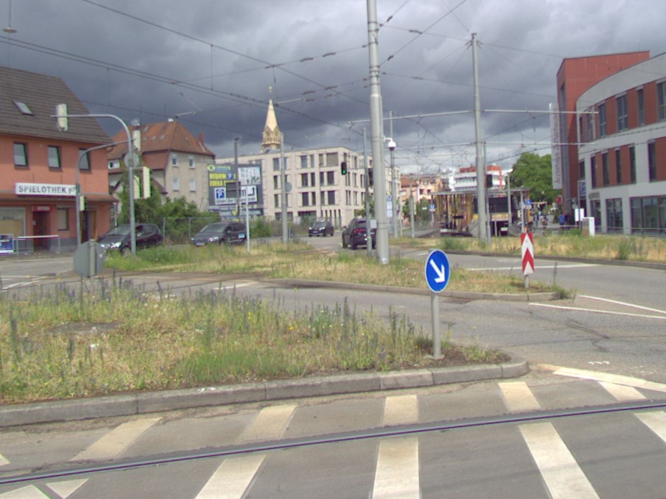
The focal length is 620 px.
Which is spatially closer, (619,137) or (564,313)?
(564,313)

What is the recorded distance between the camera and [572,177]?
5944 cm

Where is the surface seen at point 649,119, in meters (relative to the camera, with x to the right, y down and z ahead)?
(22.48, -8.95, 43.65)

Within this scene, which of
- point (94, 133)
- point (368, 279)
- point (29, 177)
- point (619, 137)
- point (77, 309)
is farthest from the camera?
point (619, 137)

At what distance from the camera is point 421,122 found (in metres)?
31.6

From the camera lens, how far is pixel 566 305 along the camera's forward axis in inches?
429

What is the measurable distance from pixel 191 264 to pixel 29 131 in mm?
17482

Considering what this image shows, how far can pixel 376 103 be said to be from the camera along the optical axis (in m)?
17.1

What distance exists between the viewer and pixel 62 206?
1415 inches

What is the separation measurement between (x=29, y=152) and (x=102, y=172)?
5.16 m

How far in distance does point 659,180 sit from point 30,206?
40.4 meters

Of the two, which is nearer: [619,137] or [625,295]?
[625,295]

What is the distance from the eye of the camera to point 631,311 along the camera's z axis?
10.1 metres

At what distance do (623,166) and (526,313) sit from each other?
4268 cm

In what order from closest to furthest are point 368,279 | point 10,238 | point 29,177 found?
point 368,279 < point 10,238 < point 29,177

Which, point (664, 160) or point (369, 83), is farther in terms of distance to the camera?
point (664, 160)

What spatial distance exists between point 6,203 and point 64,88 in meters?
11.6

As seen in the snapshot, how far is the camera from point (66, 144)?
1432 inches

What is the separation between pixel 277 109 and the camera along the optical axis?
18864 millimetres

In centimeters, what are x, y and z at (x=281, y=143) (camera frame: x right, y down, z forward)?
(-305, -616, 3711)

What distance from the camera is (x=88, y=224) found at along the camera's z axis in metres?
38.5

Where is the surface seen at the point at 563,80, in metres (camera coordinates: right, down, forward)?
(22.47, -16.01, 59.63)

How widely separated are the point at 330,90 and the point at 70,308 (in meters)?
11.1
